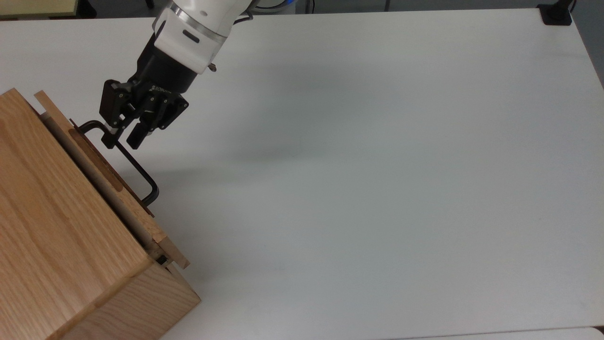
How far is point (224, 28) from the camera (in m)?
0.540
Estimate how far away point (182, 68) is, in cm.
55.3
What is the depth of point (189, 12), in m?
0.514
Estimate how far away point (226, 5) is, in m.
0.520
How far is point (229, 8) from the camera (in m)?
0.526
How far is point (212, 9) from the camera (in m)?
0.517
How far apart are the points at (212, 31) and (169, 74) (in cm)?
8.2
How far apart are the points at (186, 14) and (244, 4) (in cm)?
7.4
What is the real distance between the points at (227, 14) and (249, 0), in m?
0.034
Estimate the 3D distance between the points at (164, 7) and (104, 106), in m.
0.154
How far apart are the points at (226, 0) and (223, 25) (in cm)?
3.3
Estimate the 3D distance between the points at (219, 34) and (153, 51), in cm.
8.9
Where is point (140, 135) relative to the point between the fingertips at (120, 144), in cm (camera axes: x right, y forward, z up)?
2.7, 0.9, 1.4
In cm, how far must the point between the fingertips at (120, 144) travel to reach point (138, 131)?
3.3
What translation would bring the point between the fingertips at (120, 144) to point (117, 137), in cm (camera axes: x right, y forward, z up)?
1.0, -3.2, 0.7
